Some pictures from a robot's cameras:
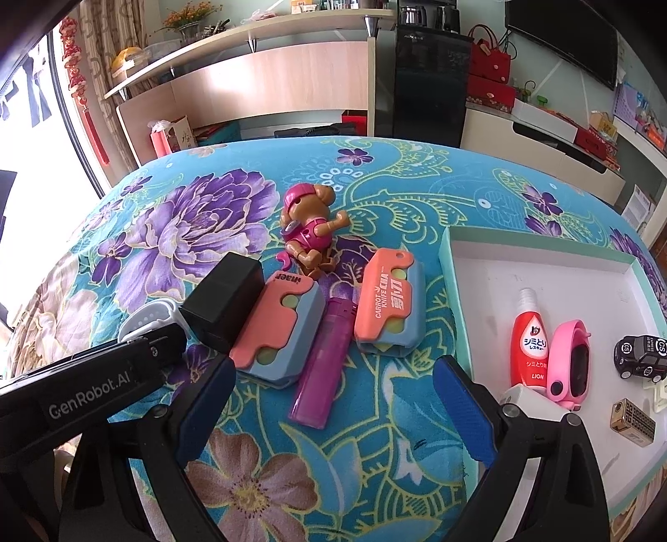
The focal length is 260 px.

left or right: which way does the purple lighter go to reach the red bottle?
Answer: Right
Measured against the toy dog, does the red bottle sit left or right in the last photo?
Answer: Right
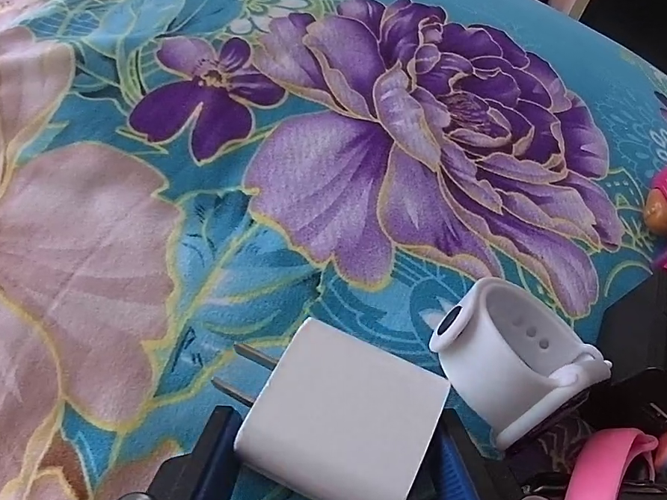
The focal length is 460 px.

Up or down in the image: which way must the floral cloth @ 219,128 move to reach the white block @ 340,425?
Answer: Down
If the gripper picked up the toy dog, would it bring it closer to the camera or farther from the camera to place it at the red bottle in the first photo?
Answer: Closer
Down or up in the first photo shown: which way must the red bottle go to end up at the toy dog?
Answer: Up
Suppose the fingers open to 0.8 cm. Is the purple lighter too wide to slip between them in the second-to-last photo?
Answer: Yes
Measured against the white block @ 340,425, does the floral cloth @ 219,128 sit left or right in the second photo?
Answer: Left
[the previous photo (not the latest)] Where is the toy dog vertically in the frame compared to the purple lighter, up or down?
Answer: Up
